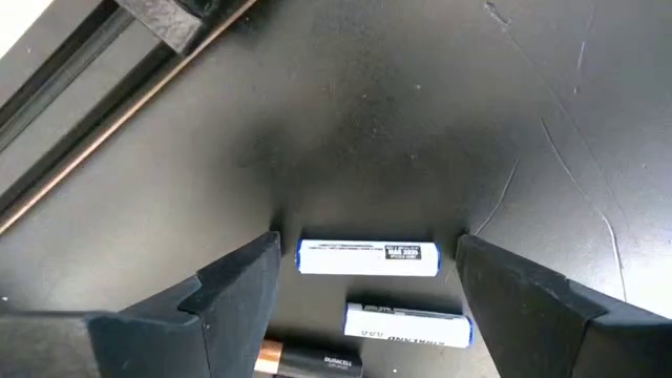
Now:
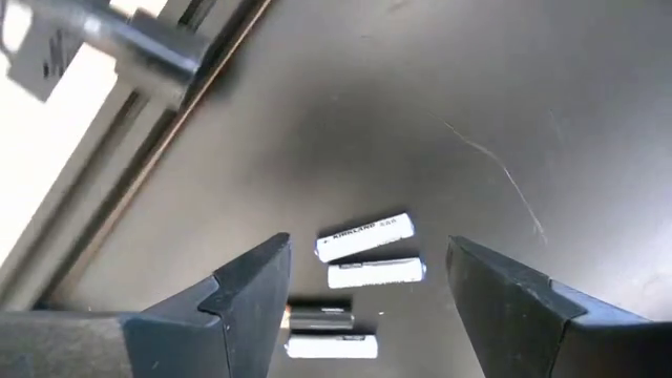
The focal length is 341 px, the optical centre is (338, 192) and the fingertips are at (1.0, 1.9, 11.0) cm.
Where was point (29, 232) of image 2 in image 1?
out of view
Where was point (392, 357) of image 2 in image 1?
out of view
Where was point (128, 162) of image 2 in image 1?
[77, 121]
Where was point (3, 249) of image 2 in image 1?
out of view
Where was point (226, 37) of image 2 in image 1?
out of view
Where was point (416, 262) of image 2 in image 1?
[462, 321]
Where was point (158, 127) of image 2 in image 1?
[141, 70]
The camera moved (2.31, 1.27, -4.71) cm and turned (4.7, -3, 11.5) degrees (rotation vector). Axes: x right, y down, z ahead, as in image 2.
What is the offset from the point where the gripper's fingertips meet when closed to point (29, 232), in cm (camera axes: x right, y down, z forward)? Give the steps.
Same point in image 1: out of view, so can't triangulate
Estimated depth ≈ 14.1 cm
Right of the camera ≈ -13.0 cm
Down from the camera ≈ 1.7 cm
From the fingertips = (right, down, depth) - fingertips = (-13.0, 1.7, 14.1) - (1.0, 1.9, 11.0) = (-14.0, -0.2, 3.1) cm
Between the fingers? no
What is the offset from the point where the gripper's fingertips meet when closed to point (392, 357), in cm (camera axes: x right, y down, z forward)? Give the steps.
Same point in image 1: out of view, so can't triangulate
Estimated depth ≈ 18.3 cm
Right of the camera = (x - centre x) * depth / focal length = (392 - 338) * 18.3 / 341 = 2.9 cm
Down from the camera = (y - centre y) * depth / focal length = (357 - 192) * 18.3 / 341 = 8.9 cm
From the fingertips = (right, down, depth) - fingertips = (2.9, 8.9, 18.3) - (1.0, 1.9, 11.0) = (1.9, 7.0, 7.3) cm
Between the fingers? no
